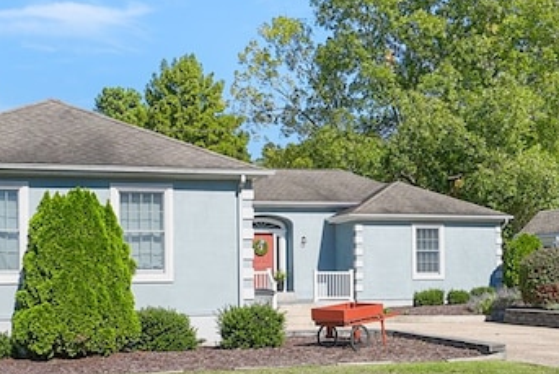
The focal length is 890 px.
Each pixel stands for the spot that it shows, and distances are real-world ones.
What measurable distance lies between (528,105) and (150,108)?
65.2 ft

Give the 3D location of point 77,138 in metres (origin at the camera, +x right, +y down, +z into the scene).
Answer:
(-3.75, -0.91, 16.45)

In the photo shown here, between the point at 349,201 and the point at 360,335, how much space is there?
45.3 ft

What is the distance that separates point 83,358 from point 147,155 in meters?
4.00

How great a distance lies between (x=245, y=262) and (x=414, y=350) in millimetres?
3693

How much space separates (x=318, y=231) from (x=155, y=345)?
602 inches

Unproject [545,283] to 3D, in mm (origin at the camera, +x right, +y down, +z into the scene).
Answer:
(6471, 2345, 22089)

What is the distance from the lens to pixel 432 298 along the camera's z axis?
2721 cm

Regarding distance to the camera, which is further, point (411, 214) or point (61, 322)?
point (411, 214)

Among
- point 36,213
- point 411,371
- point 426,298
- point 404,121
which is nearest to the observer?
point 411,371

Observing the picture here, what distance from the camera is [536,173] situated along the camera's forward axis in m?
34.0

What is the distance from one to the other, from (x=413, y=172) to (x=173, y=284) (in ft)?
71.2

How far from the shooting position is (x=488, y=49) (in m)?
37.4

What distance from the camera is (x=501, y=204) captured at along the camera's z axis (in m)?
35.5

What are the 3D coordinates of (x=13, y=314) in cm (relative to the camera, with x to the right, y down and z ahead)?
(-442, 211, 1469)

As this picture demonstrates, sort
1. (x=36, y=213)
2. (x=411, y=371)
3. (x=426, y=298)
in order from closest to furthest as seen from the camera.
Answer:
(x=411, y=371)
(x=36, y=213)
(x=426, y=298)

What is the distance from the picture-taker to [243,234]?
1658cm

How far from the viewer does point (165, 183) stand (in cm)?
1605

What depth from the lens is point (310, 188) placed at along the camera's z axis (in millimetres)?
30241

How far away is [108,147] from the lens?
53.0 ft

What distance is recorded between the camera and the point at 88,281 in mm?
13800

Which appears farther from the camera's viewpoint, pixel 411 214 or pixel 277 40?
pixel 277 40

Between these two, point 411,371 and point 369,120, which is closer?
point 411,371
